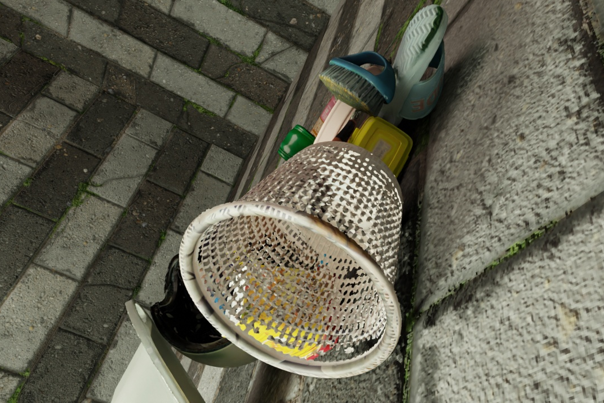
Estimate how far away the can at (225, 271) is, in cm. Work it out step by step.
Edges: (236, 236), (236, 322)
Actual span parallel to the image plane ≈ 12.3 cm
Span in pixels = 322 - 236 = 86 px
Focal length ≈ 520 px
Depth = focal length · actual span / span in pixels = 520 · 12.3 / 86 = 74.4 cm
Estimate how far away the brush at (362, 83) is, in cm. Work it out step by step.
Edges: (319, 78), (395, 78)
Actual span parallel to the image plane ≈ 9.6 cm
Span in pixels = 395 - 319 = 76 px
Depth = focal length · actual span / span in pixels = 520 · 9.6 / 76 = 65.7 cm
